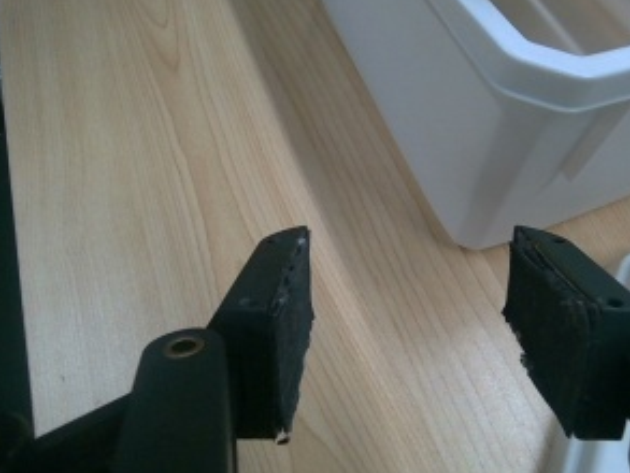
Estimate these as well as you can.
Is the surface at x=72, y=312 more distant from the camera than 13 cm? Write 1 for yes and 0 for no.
1
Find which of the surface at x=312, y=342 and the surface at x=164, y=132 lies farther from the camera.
The surface at x=164, y=132.
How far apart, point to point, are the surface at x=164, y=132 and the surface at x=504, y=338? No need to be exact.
~21 cm.
